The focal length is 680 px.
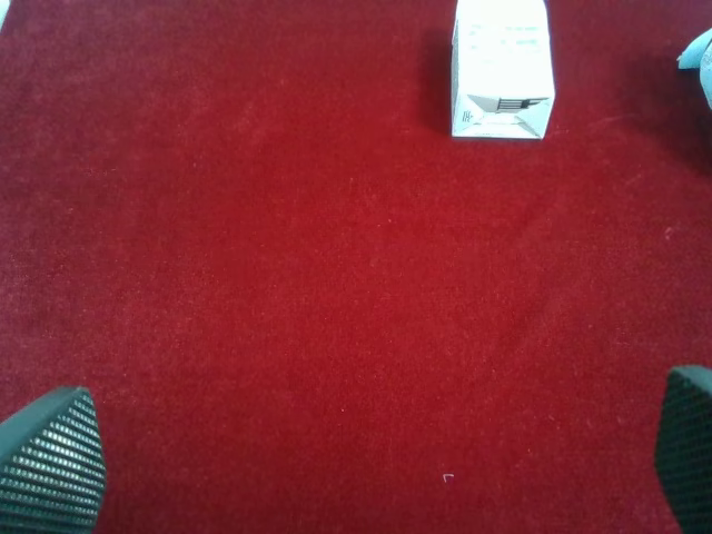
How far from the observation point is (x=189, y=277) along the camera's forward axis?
0.41 m

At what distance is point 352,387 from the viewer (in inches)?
14.84

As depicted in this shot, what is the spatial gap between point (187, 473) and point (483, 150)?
0.28 metres

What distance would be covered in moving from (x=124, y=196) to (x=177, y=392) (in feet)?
0.48

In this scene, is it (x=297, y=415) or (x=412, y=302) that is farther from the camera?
(x=412, y=302)

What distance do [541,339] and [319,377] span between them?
0.425ft

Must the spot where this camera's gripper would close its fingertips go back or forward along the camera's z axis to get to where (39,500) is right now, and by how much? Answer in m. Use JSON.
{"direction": "back", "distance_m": 0.021}

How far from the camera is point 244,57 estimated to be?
523 millimetres

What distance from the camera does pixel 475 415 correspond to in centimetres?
36.9

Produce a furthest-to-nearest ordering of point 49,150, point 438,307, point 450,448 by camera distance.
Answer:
point 49,150, point 438,307, point 450,448

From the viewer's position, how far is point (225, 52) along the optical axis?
1.723 feet

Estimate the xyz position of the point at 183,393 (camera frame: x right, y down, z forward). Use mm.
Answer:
(-97, 69, 375)

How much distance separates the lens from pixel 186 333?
39.5 cm

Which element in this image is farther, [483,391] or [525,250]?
[525,250]

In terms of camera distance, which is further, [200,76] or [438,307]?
[200,76]

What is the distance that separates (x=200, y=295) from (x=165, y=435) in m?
0.09

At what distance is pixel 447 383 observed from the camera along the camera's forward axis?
0.38m

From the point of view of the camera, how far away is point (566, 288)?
0.41 meters

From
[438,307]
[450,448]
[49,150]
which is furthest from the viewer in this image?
[49,150]

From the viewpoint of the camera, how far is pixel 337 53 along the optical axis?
526 millimetres

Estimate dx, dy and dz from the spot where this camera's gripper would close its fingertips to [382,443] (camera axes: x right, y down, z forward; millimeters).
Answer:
(8, 65, 240)

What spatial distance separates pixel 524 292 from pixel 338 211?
0.13m

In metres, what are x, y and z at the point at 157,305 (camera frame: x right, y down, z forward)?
(-0.120, 0.022, 0.405)

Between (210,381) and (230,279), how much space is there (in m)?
0.07

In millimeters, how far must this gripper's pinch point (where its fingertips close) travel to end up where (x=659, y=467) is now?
50

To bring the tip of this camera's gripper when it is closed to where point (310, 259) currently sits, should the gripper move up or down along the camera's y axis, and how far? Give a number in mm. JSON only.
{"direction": "up", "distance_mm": 33}

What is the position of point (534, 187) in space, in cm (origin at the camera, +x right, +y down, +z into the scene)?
(11.7, -5.4, 45.5)
